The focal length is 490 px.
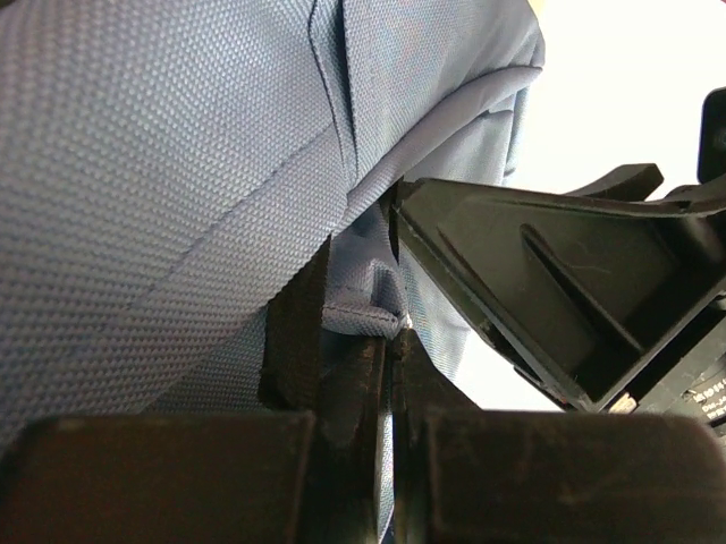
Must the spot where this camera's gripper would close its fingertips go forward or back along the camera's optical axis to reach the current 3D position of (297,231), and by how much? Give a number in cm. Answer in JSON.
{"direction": "back", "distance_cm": 4.8}

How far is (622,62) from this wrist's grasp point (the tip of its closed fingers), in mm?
493

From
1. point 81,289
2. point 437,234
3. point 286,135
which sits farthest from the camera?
point 437,234

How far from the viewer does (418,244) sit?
0.136 meters

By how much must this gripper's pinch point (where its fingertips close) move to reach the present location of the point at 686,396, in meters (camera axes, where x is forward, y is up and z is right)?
(0.007, -0.023, 0.101)

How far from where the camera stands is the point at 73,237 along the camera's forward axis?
0.223ft

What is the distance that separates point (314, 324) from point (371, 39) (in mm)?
65

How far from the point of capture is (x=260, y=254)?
3.73 inches

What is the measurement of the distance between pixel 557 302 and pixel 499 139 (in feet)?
0.412

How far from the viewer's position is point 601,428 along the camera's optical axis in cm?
3.3

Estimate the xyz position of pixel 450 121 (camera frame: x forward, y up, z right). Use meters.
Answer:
(0.168, 0.052, 0.031)

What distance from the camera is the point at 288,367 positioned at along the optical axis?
9.2 cm

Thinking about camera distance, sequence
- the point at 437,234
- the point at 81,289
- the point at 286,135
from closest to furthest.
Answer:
1. the point at 81,289
2. the point at 286,135
3. the point at 437,234

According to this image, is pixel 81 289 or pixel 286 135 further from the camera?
pixel 286 135

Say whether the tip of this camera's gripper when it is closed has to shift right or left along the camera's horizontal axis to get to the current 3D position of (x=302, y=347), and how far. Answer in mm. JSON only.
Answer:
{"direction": "left", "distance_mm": 18}

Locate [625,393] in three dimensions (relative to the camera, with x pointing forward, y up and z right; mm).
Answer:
(138, -36, 77)

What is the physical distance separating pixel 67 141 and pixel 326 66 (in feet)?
0.175

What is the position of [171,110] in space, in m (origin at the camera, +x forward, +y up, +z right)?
(0.075, 0.024, -0.028)

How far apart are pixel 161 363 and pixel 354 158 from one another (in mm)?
62

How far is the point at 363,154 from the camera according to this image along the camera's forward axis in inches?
4.67

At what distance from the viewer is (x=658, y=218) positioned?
13.6cm

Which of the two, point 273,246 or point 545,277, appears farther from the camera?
point 545,277

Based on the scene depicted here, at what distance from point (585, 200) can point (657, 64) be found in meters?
0.462

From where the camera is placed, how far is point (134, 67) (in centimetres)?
7.0

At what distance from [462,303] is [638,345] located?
5.1 centimetres

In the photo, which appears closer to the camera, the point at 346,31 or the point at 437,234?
the point at 346,31

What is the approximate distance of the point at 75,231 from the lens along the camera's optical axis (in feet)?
0.224
